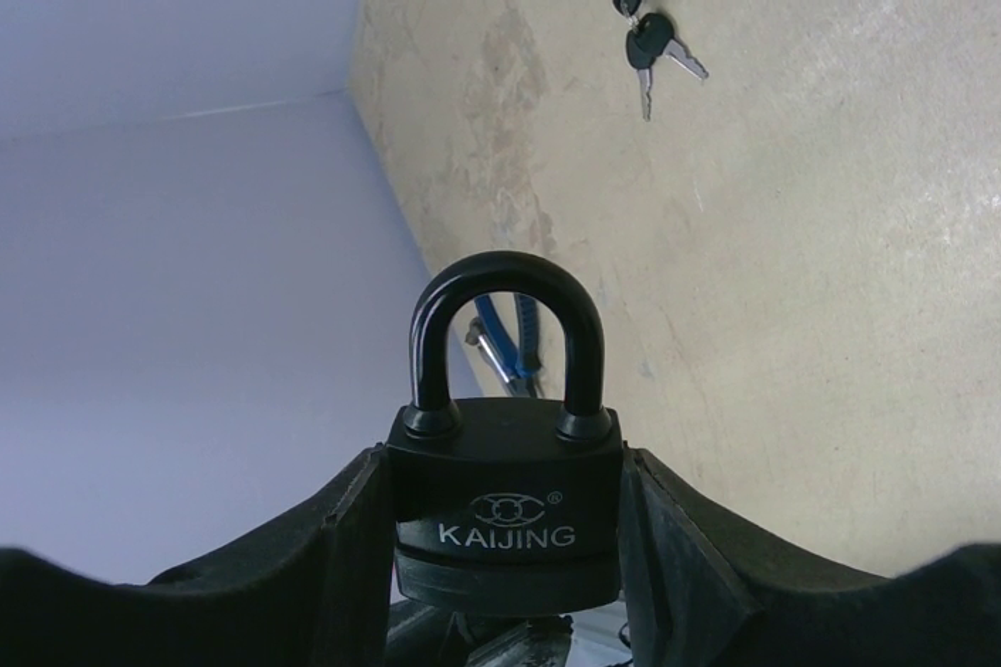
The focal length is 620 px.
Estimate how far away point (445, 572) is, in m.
0.141
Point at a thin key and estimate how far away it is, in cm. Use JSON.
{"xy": [660, 43], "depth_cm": 35.8}
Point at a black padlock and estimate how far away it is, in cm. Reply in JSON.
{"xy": [506, 461], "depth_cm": 13.3}
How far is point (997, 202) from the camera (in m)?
0.247
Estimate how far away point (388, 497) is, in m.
0.127
